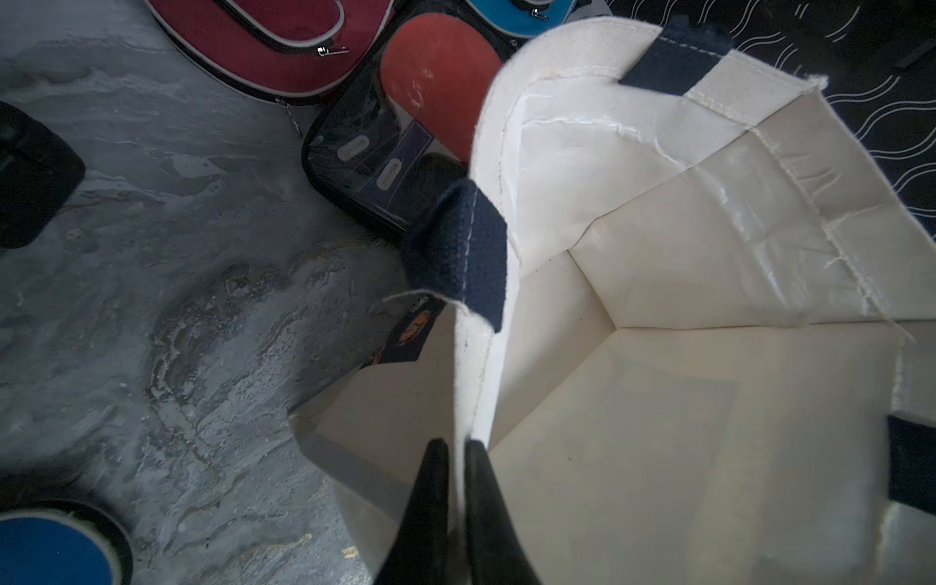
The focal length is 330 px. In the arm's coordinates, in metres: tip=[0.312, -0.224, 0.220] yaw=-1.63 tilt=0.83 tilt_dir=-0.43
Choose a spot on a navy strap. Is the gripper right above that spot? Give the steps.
Navy strap: pixel (684, 53)
Going straight down, the gripper lands at: (372, 411)
Gap right in the picture ≈ 0.090 m
Gap up in the picture ≈ 0.148 m
Picture right, in the arm's axes = (cos(yaw), sin(yaw)) = (cos(-1.63), sin(-1.63)) = (-0.059, -0.998)
Picture up, in the arm's axes = (-sin(yaw), cos(yaw)) = (0.998, -0.059)
Move = gap right × picture right + gap up × picture up = 0.090 × (-0.059, -0.998) + 0.148 × (0.998, -0.059) = (0.142, -0.099) m
Goal = tip + move = (0.312, -0.224) + (0.142, -0.099) = (0.454, -0.323) m
Distance to move = √(0.142² + (-0.099)²) = 0.173 m
Lined up (within 0.02 m)? 0.173 ≥ 0.02, so no
